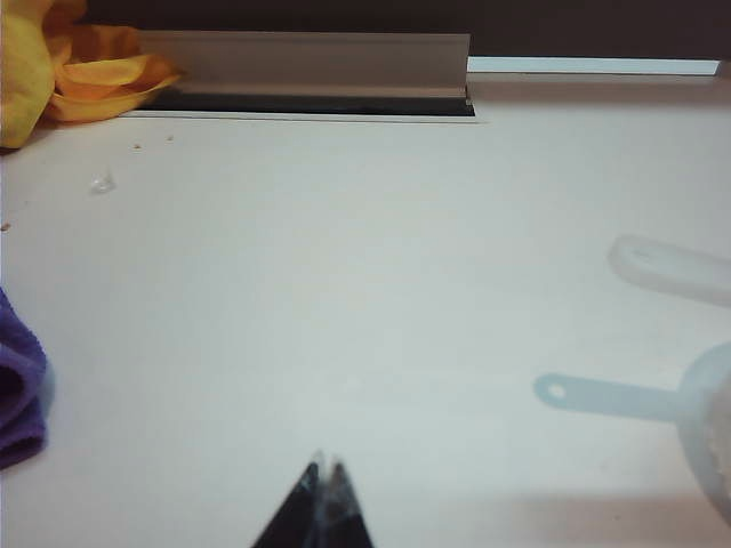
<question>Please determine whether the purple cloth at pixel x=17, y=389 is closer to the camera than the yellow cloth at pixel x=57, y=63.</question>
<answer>yep</answer>
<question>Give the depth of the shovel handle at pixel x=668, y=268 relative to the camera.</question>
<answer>about 33.1 cm</answer>
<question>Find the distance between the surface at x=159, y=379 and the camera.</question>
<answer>about 26.0 cm</answer>
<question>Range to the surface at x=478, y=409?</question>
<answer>about 24.6 cm</answer>
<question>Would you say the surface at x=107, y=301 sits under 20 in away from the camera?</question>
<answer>yep</answer>
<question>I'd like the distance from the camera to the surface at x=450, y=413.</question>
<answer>about 24.4 cm</answer>
